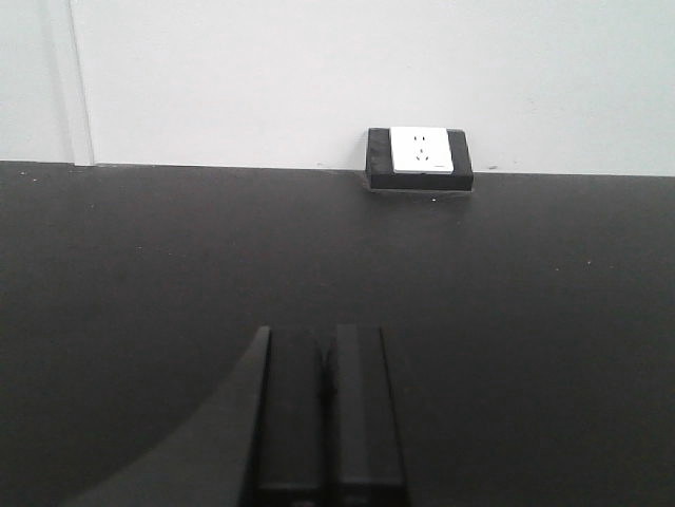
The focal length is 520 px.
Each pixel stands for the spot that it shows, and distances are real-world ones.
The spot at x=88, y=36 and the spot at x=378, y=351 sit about seven hundred seventy-seven millimetres from each other.
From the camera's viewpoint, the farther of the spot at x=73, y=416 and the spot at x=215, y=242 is the spot at x=215, y=242.
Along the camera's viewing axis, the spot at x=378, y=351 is one hundred six millimetres out.
